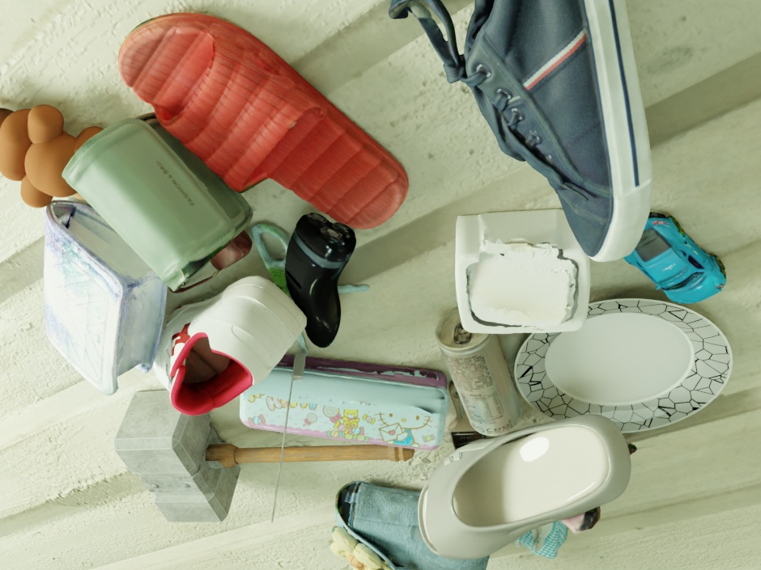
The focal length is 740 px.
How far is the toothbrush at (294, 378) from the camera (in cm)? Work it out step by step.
Edges: (301, 348), (272, 522)
Actual span parallel to the image plane: about 16.6 cm
Span in the image = sqrt((301 - 272)^2 + (522 - 348)^2) = 176 px
Distance = focal length * actual span / span in the image = 740 * 16.6 / 176 = 69.8 cm
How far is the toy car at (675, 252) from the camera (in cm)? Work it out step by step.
Edges: (646, 222), (722, 289)
Actual span parallel to the image plane: about 8.2 cm
Span in the image = sqrt((722 - 646)^2 + (289 - 222)^2) = 101 px
Distance = focal length * actual span / span in the image = 740 * 8.2 / 101 = 60.1 cm
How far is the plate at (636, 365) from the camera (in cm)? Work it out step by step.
Edges: (513, 365), (732, 365)
Actual span parallel to the image plane: about 20.6 cm
Span in the image = 732 - 513 = 219 px
Distance = focal length * actual span / span in the image = 740 * 20.6 / 219 = 69.6 cm
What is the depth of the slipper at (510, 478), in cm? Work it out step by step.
Edges: (418, 523), (626, 440)
Actual span parallel to the image plane: about 22.2 cm
Span in the image = sqrt((626 - 418)^2 + (523 - 440)^2) = 224 px
Distance = focal length * actual span / span in the image = 740 * 22.2 / 224 = 73.3 cm
